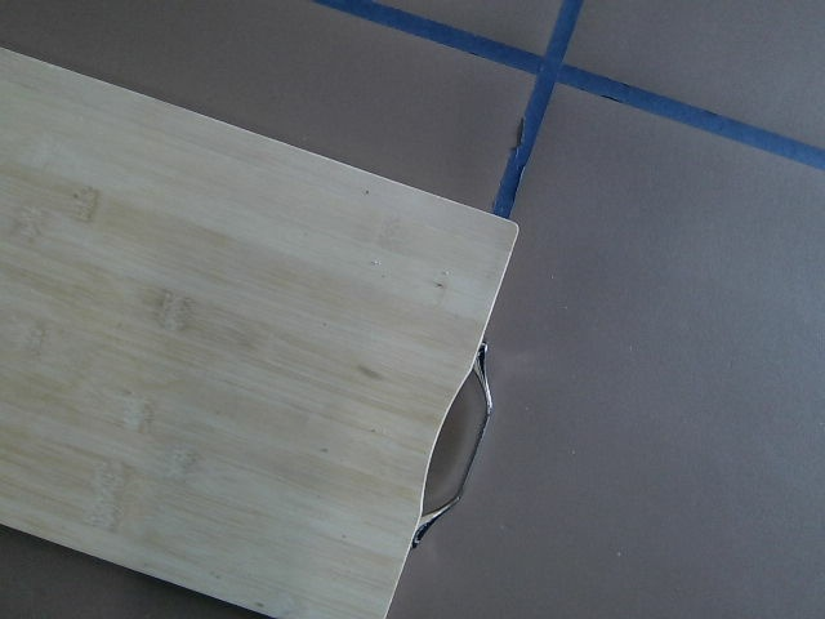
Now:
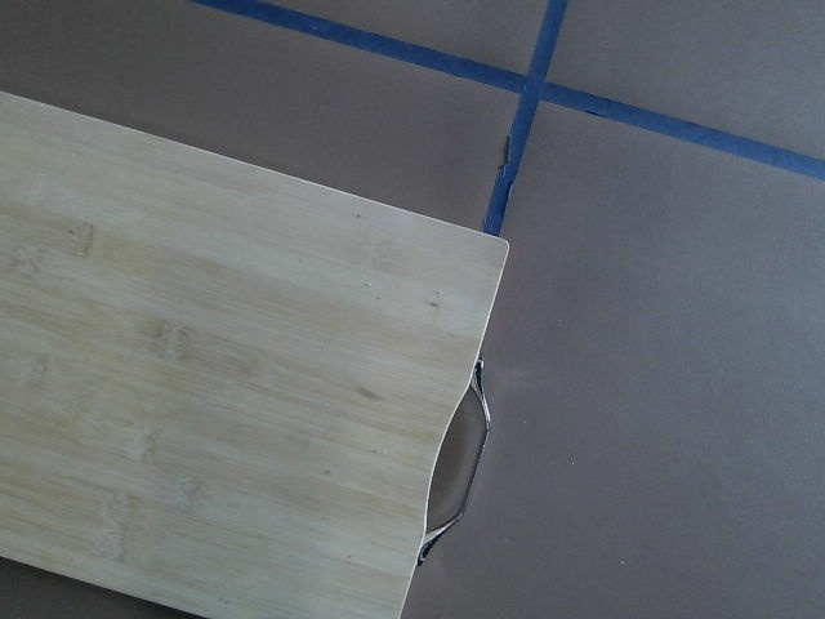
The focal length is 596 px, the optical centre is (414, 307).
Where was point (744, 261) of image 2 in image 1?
[756, 254]
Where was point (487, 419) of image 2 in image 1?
[489, 404]
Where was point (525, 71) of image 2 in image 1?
[542, 52]
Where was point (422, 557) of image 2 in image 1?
[417, 540]
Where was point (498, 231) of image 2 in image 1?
[508, 213]
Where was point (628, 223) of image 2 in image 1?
[640, 211]
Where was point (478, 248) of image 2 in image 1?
[487, 230]
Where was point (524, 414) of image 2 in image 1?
[525, 400]
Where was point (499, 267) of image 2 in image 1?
[507, 250]
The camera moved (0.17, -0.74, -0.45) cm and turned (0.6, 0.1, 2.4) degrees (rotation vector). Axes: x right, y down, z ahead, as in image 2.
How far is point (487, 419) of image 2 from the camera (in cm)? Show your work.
Same point in image 1: (489, 404)
Lens distortion: small
Corrected for the turn = (489, 404) rotated by (-0.6, -0.1, -2.4) degrees = (492, 407)
Shift in y = 407 - 419 = -12 px
Pixels from centre = 407 - 307 = 100 px
Depth = (focal length * move down - pixels from centre * move ahead) / shift = (596 * (-0.74) - 100 * (-0.45)) / (-12) = (-441.04 - (-45)) / (-12) = -396.04 / (-12) = 33.0 cm
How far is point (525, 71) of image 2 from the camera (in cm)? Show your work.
Same point in image 1: (542, 52)
Lens distortion: small
Corrected for the turn = (542, 52) rotated by (-0.6, -0.1, -2.4) degrees = (530, 54)
Shift in y = 54 - 71 = -17 px
Pixels from centre = 54 - 307 = -253 px
Depth = (focal length * move down - pixels from centre * move ahead) / shift = (596 * (-0.74) - (-253) * (-0.45)) / (-17) = (-441.04 - 113.85) / (-17) = -554.89 / (-17) = 32.6 cm
